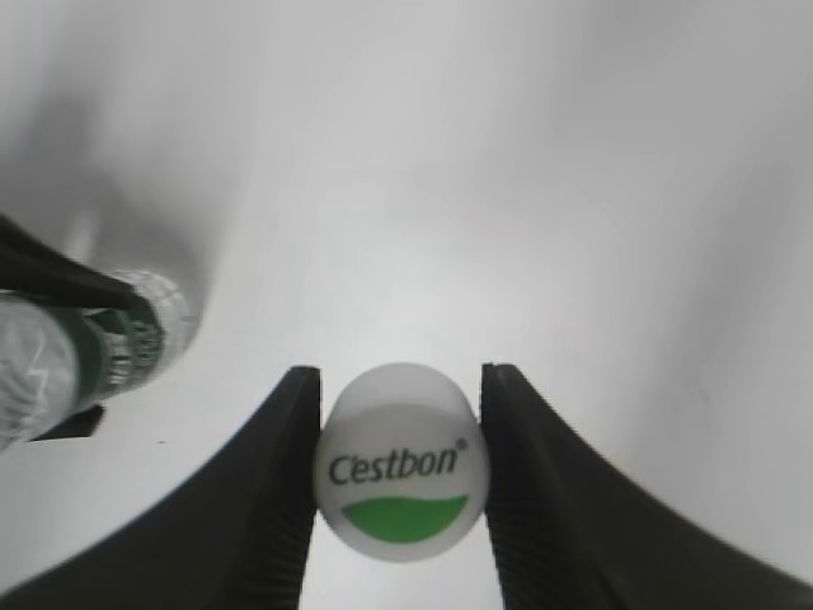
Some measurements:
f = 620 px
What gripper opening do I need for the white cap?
2.9 centimeters
